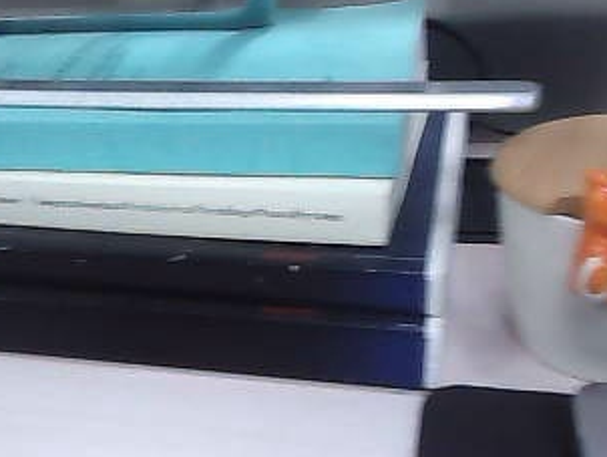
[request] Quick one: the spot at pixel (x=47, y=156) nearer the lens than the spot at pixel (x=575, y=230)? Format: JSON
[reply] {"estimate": false}
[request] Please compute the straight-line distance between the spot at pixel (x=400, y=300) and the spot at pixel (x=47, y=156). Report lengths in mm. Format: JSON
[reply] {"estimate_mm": 167}
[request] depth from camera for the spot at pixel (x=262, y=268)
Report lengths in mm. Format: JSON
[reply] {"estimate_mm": 378}
